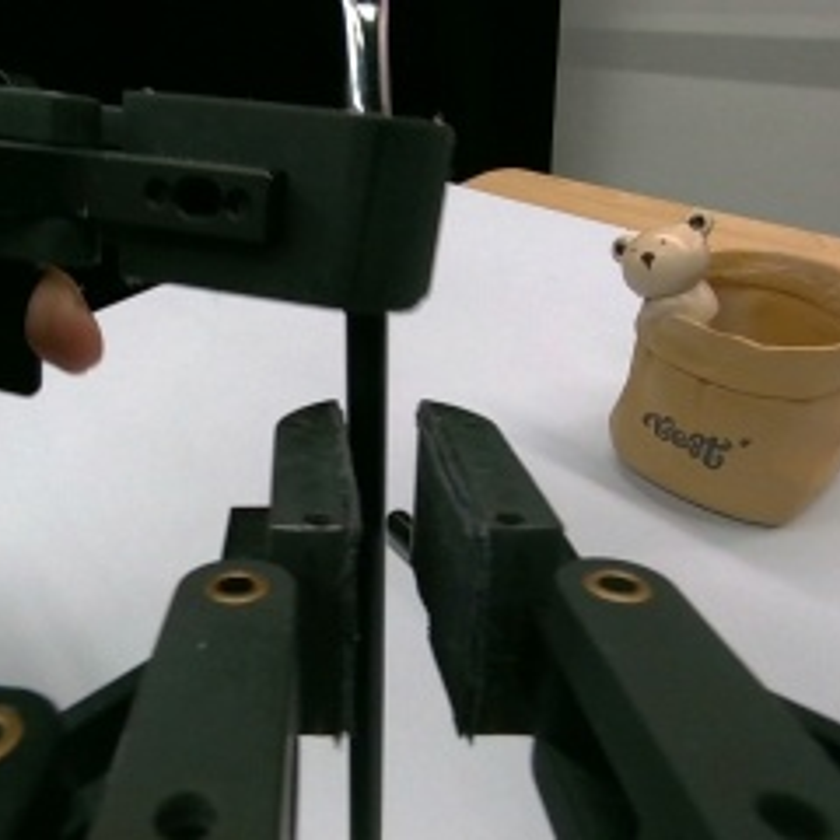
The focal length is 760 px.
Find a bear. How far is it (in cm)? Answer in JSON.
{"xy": [663, 253], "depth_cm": 25.1}
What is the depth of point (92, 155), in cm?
9.1
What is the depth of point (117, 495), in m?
0.354
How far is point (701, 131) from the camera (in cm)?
141.0
